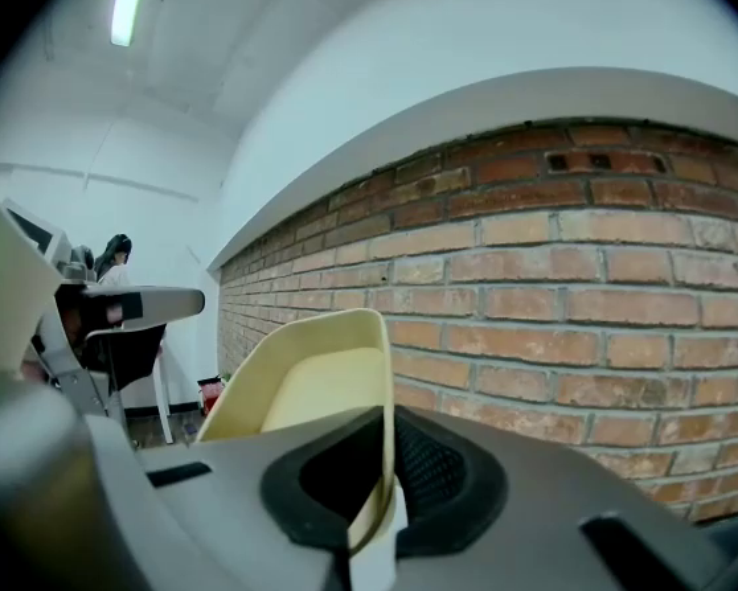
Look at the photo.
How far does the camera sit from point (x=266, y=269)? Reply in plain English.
The z-distance from the camera to point (x=266, y=269) is 85.9 cm.
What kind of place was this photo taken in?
It was taken indoors, in a room with white walls and a section of exposed brick.
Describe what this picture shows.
A gripper holds a pale yellow, shallow, scoop-like object in front of a brick wall, with a person and some equipment in the background on the left.
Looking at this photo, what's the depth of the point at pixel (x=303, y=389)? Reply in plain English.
The point at pixel (x=303, y=389) sits 15.9 cm from the camera.
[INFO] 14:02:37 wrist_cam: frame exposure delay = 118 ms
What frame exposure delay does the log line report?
The log line reports a frame exposure delay of 118 ms.
